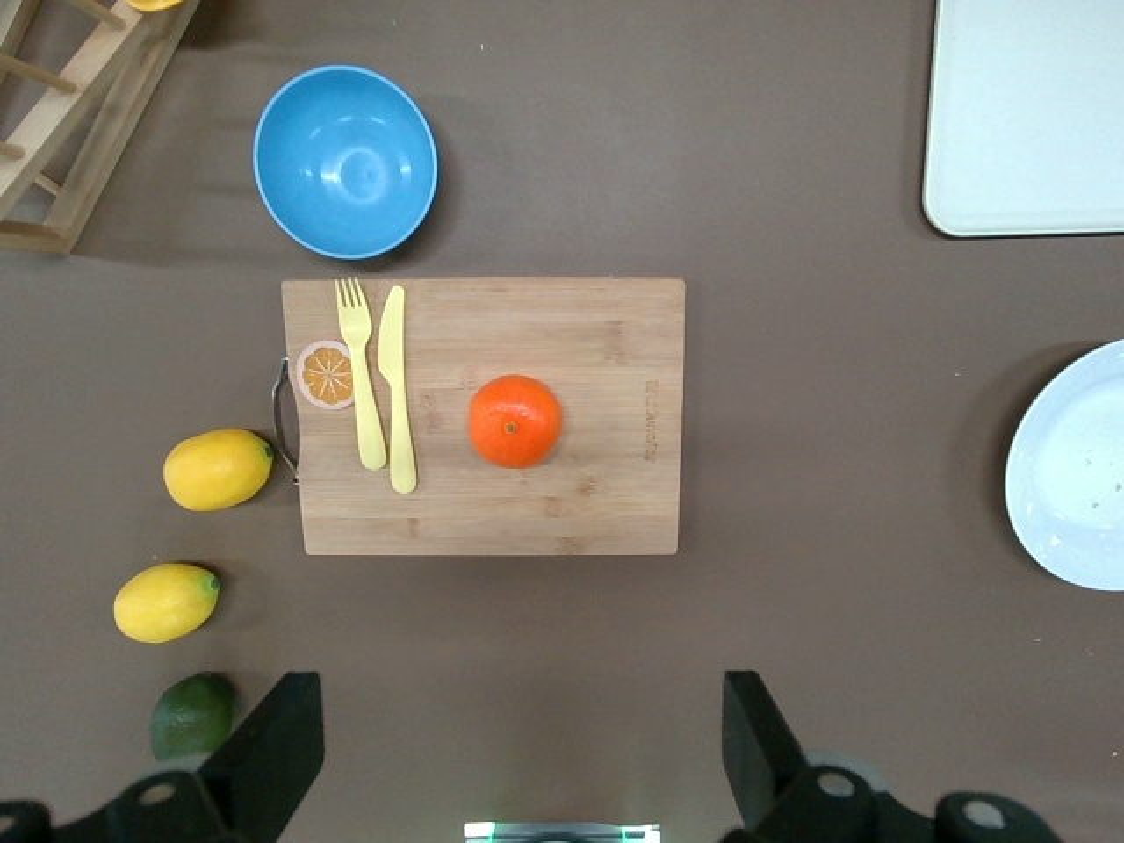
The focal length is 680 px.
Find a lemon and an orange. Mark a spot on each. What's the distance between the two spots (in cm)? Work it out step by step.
Lemon: pixel (169, 598), depth ≈ 55.8 cm
Orange: pixel (325, 360), depth ≈ 56.0 cm
Difference across the image ≈ 23.5 cm
Depth difference = 56.0 - 55.8 = 0.2 cm
Straight-line distance = sqrt(difference across the image^2 + depth difference^2) = sqrt(23.5^2 + 0.2^2) = 23.5 cm
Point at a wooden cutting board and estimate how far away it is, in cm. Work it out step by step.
Location: (599, 341)
Opposite edges: (297, 416), (680, 416)
Size in pixels = 680 - 297 = 383 px
Physical size ≈ 32.2 cm
Depth = focal length * physical size / size in pixels = 680 * 32.2 / 383 = 57.2 cm
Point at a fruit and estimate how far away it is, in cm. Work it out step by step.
Location: (216, 469)
Opposite edges: (210, 433), (229, 506)
Size in pixels = sqrt((229 - 210)^2 + (506 - 433)^2) = 75 px
Physical size ≈ 6.1 cm
Depth = focal length * physical size / size in pixels = 680 * 6.1 / 75 = 55.3 cm
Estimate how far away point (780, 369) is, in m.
0.58
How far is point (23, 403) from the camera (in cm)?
58.1
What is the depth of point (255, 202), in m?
0.55
